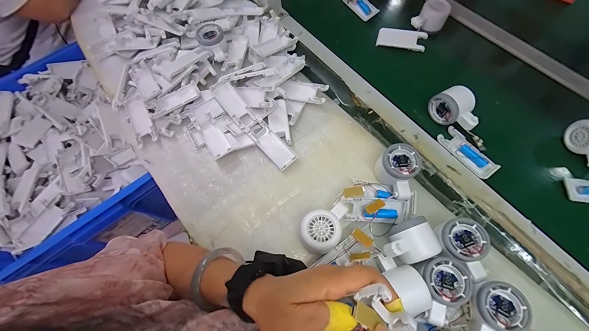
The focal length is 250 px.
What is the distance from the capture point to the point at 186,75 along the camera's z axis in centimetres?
49.8

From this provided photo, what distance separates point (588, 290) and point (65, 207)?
896 millimetres

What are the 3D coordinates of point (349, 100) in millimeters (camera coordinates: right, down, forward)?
(112, -131, 509)

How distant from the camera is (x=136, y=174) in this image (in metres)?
0.533

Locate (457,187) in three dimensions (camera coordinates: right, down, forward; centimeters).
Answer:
(27.7, 3.8, 42.6)

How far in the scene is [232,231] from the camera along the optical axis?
401 millimetres

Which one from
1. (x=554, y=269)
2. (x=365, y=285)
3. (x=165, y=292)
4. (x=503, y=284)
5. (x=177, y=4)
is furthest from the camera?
(x=177, y=4)

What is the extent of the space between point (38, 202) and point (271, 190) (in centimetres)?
48.0

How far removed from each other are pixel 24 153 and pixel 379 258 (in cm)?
80.2

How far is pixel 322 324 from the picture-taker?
0.195 meters

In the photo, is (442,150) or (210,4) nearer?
(442,150)

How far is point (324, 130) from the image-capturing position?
475 millimetres

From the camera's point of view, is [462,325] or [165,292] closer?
[165,292]

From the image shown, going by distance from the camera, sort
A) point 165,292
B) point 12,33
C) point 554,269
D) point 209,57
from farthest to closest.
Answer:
point 12,33 > point 209,57 > point 554,269 > point 165,292

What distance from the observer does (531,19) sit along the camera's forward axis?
750mm

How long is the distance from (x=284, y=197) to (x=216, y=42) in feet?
1.191

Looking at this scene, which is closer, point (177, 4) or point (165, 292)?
point (165, 292)

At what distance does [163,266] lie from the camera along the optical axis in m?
0.315

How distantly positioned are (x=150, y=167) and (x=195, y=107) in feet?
0.463

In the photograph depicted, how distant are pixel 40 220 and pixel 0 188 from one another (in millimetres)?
169

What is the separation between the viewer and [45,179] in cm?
55.1

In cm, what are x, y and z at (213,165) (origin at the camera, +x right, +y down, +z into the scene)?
(-14.7, 0.0, 45.9)

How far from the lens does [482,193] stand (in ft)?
1.381
